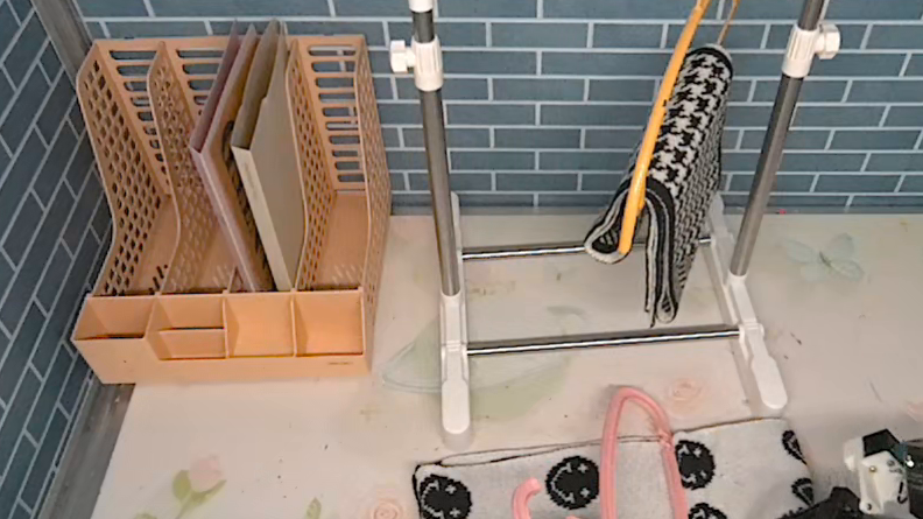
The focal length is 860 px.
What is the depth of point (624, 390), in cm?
102.8
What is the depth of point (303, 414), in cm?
102.9
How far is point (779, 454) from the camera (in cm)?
94.8
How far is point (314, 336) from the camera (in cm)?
108.0
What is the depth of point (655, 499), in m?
0.944
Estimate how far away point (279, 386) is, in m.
1.049
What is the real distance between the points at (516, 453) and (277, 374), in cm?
31.4
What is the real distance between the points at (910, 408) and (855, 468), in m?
0.258
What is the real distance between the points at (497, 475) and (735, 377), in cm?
32.3
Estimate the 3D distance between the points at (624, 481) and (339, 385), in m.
0.362
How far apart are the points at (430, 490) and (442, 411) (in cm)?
9.5
